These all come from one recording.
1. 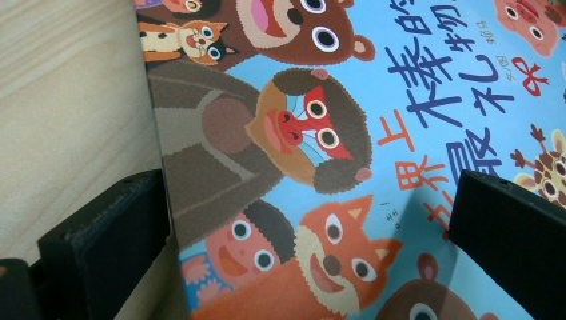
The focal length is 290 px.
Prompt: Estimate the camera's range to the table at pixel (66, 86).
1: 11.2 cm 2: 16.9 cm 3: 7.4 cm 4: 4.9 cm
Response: 1

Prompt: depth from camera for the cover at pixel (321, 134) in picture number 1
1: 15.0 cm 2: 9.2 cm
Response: 2

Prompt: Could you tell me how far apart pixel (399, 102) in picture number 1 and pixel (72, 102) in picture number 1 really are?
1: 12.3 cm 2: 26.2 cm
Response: 1

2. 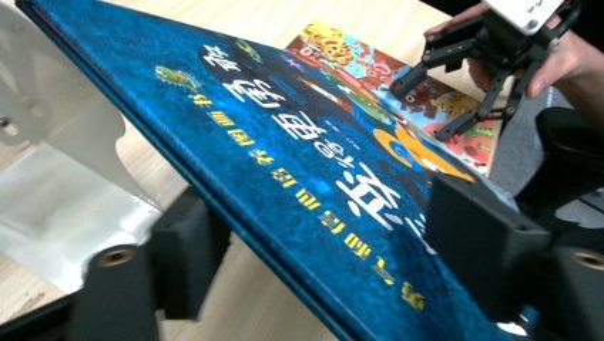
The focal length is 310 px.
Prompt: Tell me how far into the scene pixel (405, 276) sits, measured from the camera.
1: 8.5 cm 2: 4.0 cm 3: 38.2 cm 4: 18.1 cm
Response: 1

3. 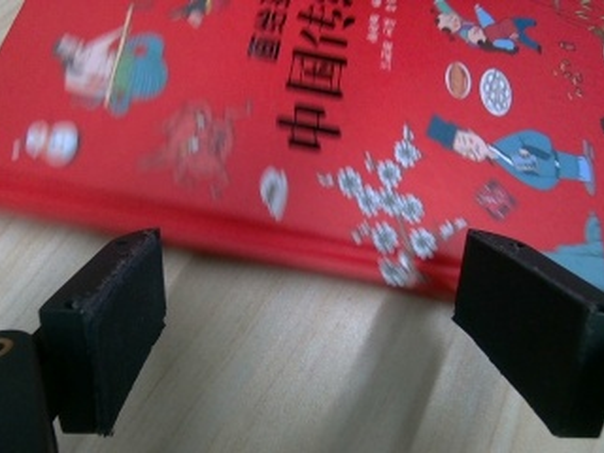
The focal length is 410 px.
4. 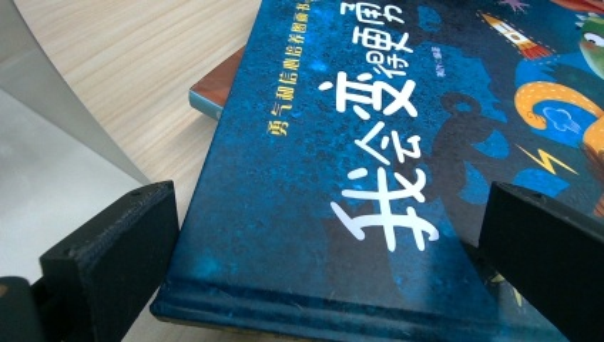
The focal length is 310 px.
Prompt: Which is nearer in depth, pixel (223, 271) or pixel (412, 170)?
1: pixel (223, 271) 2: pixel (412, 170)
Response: 1

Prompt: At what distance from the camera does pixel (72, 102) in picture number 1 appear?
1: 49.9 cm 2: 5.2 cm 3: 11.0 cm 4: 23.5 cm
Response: 3

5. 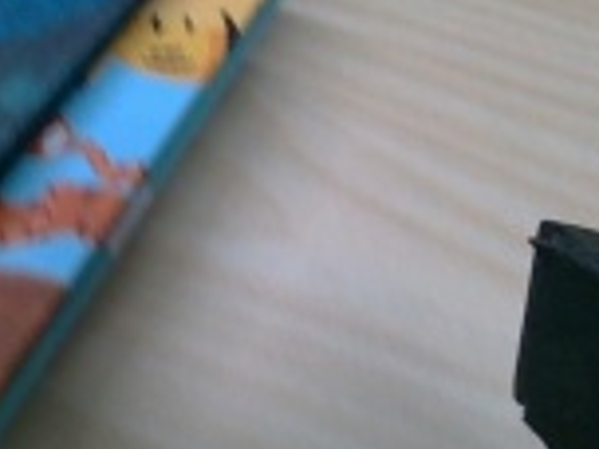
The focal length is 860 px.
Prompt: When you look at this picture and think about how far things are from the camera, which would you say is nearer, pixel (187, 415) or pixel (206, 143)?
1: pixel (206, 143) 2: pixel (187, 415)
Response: 2

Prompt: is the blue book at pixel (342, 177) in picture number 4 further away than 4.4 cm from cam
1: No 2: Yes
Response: 2

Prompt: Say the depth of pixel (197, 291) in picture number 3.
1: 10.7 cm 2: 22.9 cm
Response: 1

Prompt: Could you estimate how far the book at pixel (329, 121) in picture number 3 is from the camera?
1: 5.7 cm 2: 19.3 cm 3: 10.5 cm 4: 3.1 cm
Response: 3

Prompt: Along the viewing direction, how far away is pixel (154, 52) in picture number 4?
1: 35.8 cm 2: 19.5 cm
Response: 2

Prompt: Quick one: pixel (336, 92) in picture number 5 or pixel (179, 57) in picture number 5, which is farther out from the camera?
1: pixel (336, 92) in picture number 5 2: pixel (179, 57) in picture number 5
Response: 1

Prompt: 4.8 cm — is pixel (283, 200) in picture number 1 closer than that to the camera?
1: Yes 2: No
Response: 2

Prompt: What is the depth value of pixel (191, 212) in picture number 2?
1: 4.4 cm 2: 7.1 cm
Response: 2

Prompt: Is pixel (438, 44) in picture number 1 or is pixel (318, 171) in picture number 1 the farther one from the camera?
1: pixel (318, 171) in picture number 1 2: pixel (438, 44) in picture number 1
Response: 2

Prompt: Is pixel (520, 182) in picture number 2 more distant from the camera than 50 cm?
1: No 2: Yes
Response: 2

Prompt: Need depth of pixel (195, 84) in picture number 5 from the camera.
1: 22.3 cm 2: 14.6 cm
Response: 2

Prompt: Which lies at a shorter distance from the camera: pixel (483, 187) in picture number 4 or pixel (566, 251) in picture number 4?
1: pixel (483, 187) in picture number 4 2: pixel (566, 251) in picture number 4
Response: 2

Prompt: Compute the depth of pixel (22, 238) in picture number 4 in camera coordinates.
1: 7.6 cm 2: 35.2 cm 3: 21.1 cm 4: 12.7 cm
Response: 4

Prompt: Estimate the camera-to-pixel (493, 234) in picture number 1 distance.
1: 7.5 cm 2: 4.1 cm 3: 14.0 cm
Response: 1

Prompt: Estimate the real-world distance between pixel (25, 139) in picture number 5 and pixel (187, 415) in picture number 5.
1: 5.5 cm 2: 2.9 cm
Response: 1

